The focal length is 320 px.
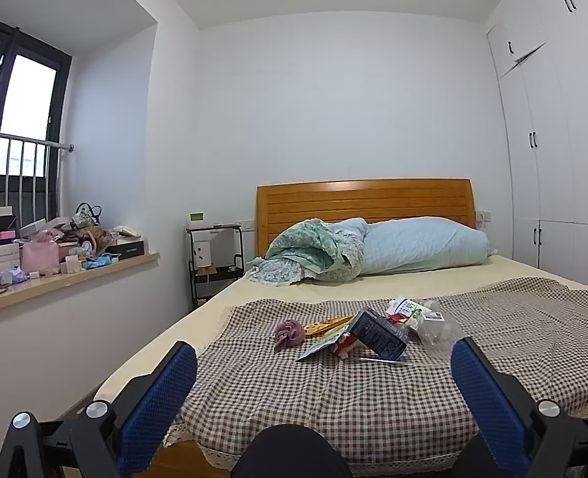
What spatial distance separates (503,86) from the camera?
210.6 cm

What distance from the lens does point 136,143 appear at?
5.991 ft

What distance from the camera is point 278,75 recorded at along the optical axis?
2.443 metres

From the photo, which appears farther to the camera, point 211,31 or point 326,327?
point 211,31

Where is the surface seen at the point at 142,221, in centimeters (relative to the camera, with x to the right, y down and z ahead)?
(-96.3, -11.8, 184.5)

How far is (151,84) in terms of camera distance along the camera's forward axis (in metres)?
1.836

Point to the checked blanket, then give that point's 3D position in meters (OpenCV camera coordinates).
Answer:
(327, 392), at (0.058, 0.286, 0.537)

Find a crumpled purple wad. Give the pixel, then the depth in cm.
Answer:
(287, 333), 80.2 cm

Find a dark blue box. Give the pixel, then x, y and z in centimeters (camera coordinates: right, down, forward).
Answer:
(378, 333), at (17.9, 20.0, 63.5)

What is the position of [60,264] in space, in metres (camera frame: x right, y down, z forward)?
(-1.157, 0.106, 1.234)

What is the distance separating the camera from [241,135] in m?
2.502

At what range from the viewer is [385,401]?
493 millimetres

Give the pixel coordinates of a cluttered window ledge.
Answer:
(36, 284)

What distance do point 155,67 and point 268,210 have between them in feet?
4.649

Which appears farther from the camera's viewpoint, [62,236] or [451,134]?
[451,134]

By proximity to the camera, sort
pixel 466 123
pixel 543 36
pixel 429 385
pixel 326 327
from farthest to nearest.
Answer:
pixel 466 123 > pixel 543 36 > pixel 326 327 > pixel 429 385

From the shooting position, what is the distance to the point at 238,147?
2510mm

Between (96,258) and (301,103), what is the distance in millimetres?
1914

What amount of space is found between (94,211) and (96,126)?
0.640m

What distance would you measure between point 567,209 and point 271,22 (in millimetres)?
2870

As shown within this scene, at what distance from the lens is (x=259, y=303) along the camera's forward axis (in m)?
1.131
